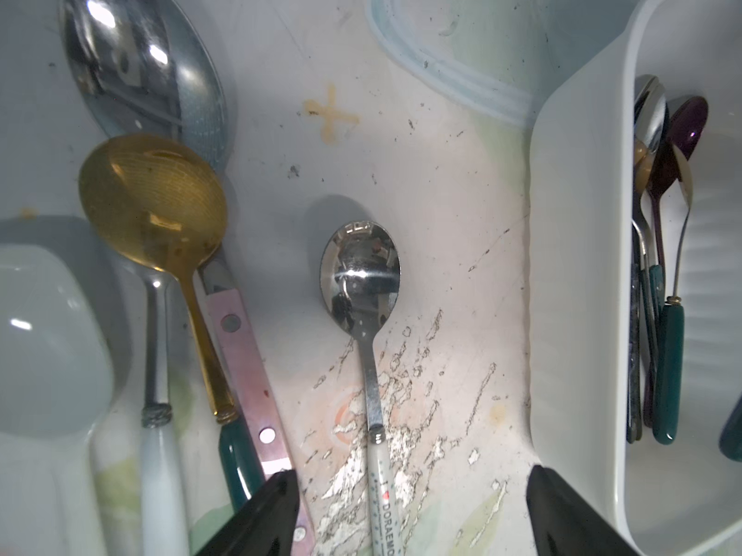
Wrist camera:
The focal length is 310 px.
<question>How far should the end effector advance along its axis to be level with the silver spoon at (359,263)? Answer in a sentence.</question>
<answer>The along-axis distance from the fingertips to the silver spoon at (359,263) works out to 5.5cm.</answer>
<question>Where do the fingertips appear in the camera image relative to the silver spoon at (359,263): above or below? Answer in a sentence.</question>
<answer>The fingertips appear below the silver spoon at (359,263) in the camera image.</answer>
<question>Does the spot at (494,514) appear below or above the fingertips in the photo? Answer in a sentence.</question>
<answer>In the photo, the spot at (494,514) is below the fingertips.</answer>
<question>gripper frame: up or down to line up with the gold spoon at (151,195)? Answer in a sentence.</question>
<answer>In the end effector's frame, the vertical direction toward the gold spoon at (151,195) is up.</answer>
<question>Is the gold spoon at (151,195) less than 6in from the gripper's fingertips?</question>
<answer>Yep</answer>
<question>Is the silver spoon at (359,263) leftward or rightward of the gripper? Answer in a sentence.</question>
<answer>Horizontally, the silver spoon at (359,263) is offset from the gripper to the left.</answer>
